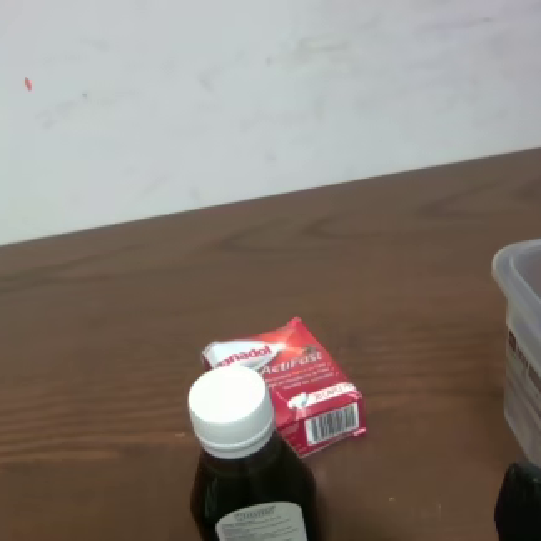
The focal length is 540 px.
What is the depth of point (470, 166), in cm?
58.0
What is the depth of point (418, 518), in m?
0.26
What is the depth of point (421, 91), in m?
0.55
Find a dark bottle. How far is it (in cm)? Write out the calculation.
Position in the image: (252, 490)
Edges: (194, 486), (309, 472)
Apparent span = √((309 - 194)² + (486 - 472)²) = 116 px
Real span ≈ 4.7 cm
Distance from the camera = focal length · real span / apparent span = 540 · 4.7 / 116 = 21.9 cm
